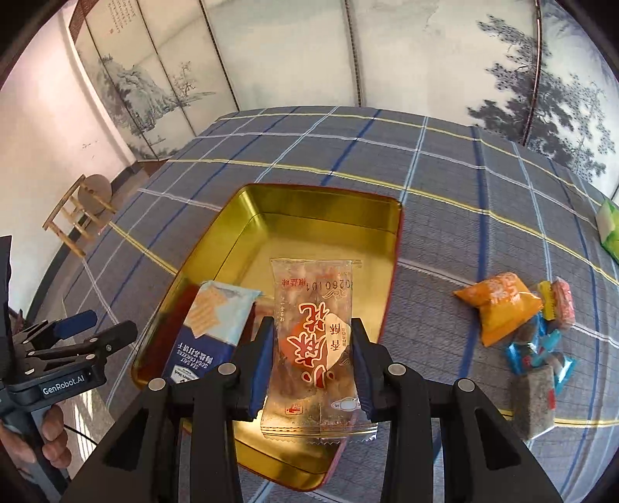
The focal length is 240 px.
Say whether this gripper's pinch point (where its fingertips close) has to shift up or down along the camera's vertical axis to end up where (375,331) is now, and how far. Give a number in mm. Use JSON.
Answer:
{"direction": "down", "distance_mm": 21}

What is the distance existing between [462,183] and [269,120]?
0.440 metres

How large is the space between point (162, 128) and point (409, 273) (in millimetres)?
1595

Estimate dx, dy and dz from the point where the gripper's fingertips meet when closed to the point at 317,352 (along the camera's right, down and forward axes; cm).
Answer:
(0.2, 0.6, -2.3)

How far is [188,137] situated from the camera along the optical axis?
1.135 meters

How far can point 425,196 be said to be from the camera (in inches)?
10.32

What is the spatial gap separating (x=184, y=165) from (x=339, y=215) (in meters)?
0.400

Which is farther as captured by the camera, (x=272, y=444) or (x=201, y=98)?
(x=201, y=98)

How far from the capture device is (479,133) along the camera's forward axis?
0.338 meters

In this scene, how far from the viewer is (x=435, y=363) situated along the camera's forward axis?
160 millimetres

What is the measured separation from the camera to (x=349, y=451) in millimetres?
134

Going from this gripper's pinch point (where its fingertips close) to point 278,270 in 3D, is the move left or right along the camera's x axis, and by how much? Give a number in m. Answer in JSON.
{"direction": "left", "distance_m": 0.018}

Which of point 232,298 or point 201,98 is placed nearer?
point 232,298

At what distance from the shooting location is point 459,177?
0.273 meters

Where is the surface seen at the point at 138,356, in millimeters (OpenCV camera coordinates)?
(-148, 81, 153)

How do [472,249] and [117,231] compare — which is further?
[117,231]

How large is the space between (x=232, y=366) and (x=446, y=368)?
165 millimetres

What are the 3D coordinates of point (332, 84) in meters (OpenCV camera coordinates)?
(0.066, -0.535, 0.570)

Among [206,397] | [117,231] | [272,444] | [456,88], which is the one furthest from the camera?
[456,88]

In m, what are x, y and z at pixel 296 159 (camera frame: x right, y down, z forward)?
(-0.022, -0.163, 0.354)

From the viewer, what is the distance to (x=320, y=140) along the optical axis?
37.9 cm

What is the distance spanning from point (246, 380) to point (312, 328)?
0.045 m

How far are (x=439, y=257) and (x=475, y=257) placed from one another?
4.3 centimetres

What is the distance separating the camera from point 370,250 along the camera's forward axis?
9.14 inches

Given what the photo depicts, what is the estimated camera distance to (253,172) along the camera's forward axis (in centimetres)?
35.6

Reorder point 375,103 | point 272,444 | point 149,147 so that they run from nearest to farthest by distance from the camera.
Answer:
point 272,444 → point 375,103 → point 149,147

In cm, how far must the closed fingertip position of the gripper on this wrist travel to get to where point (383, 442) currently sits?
11.1
